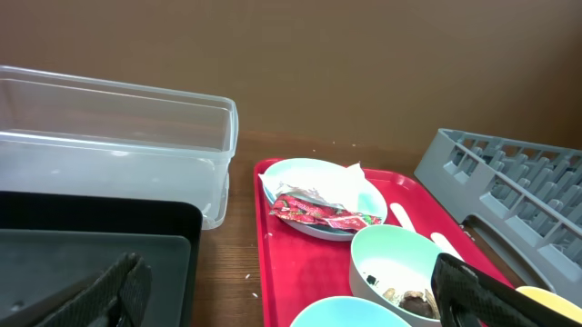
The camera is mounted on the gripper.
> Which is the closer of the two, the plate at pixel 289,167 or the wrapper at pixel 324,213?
the wrapper
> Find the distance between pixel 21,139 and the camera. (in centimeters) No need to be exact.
approx. 25 centimeters
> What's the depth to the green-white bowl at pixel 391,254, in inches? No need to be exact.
approx. 13 inches
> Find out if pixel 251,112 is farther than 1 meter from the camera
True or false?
false
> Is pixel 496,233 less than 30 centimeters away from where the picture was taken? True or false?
false
